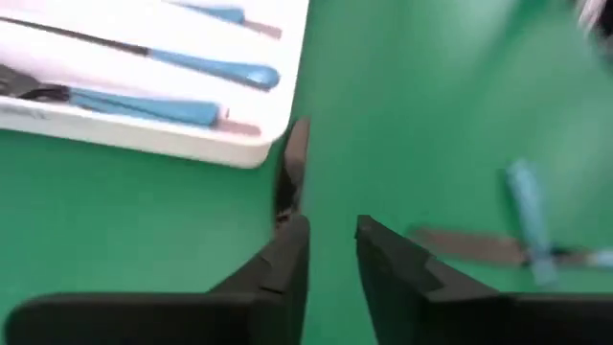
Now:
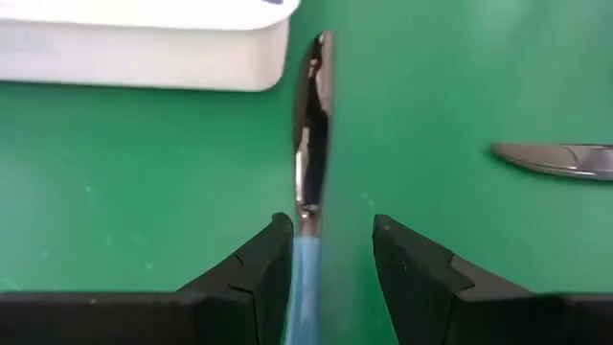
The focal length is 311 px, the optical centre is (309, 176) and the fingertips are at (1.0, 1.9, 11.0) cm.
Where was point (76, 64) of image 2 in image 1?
[110, 138]
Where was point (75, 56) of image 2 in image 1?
[112, 134]
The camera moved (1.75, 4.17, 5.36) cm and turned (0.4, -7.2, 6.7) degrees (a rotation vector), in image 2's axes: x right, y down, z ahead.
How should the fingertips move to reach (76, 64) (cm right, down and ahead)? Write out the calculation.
Match in image 1: (110, 138)
Lens distortion: small
With the camera's turn undone = (110, 138) rotated by (-0.4, 7.2, -6.7) degrees = (159, 162)
Disparity in y = 162 - 64 = 98 px
Pixels from centre = 162 - 176 = -14 px
Depth = (focal length * move down - pixels from centre * move ahead) / disparity = (311 * 4.17 - (-14) * 5.36) / 98 = (1296.87 - (-75.04)) / 98 = 1371.91 / 98 = 14.0 cm
Right of the camera = (x - centre x) * depth / focal length = (76 - 309) * 14.0 / 311 = -10.5 cm
Down from the camera = (y - centre y) * depth / focal length = (64 - 176) * 14.0 / 311 = -5.0 cm
From the fingertips = (right, down, depth) - fingertips = (-10.5, -5.0, 14.0) - (1.0, 1.9, 11.0) = (-11.5, -6.9, 3.0) cm
If I closed now, would that point be between the fingertips? no
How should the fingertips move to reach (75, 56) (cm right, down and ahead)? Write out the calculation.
Match in image 1: (112, 134)
Lens distortion: small
With the camera's turn undone = (112, 134) rotated by (-0.4, 7.2, -6.7) degrees = (160, 158)
Disparity in y = 158 - 56 = 102 px
Pixels from centre = 158 - 176 = -18 px
Depth = (focal length * move down - pixels from centre * move ahead) / disparity = (311 * 4.17 - (-18) * 5.36) / 102 = (1296.87 - (-96.48)) / 102 = 1393.35 / 102 = 13.7 cm
Right of the camera ≈ -10.5 cm
Down from the camera ≈ -5.4 cm
From the fingertips = (right, down, depth) - fingertips = (-10.5, -5.4, 13.7) - (1.0, 1.9, 11.0) = (-11.5, -7.3, 2.7) cm
If I closed now, would that point be between the fingertips? no
